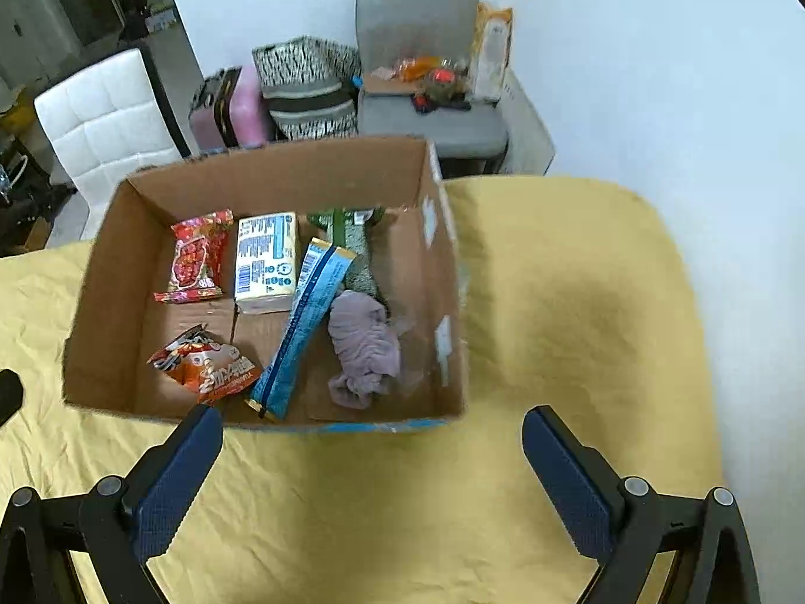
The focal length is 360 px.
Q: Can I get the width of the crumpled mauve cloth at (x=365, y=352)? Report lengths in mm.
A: 62 mm
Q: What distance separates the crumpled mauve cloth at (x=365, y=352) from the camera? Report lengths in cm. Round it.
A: 33 cm
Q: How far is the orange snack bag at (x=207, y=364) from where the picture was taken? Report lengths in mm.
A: 343 mm
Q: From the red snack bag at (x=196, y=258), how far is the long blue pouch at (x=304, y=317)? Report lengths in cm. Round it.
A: 16 cm
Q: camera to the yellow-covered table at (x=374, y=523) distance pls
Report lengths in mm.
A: 313 mm
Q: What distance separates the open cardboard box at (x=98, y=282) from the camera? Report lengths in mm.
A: 310 mm
